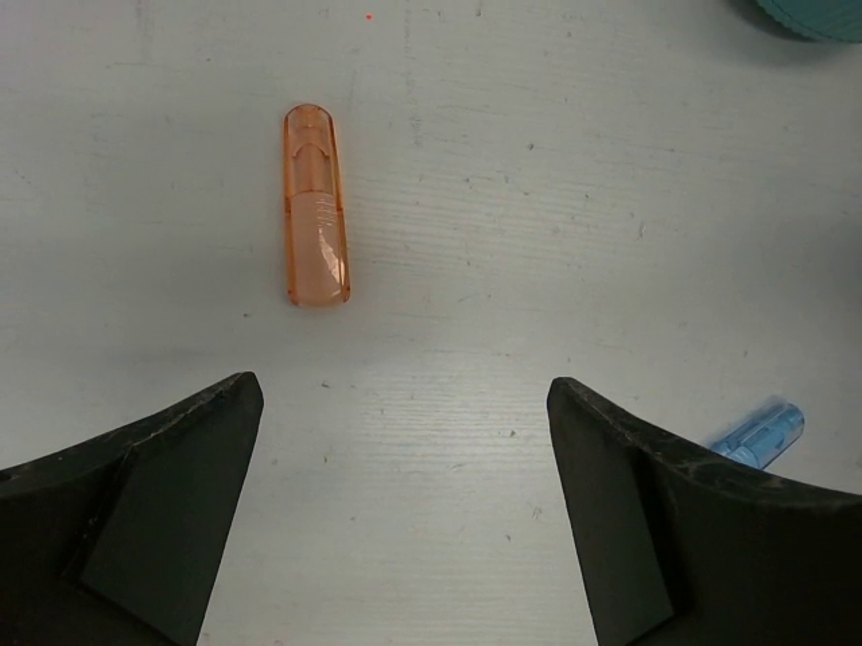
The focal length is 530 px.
Question: From the image, estimate how long the orange pen really is. In centimeters, please. Leave out the unit.
Answer: 8.4

Question: What distance separates the orange pen from the camera in centimeters? Leave out the unit.
Answer: 22.3

Question: Before I do anything, I need to know how wide the orange pen is. In centimeters, please. Leave out the unit.
Answer: 2.4

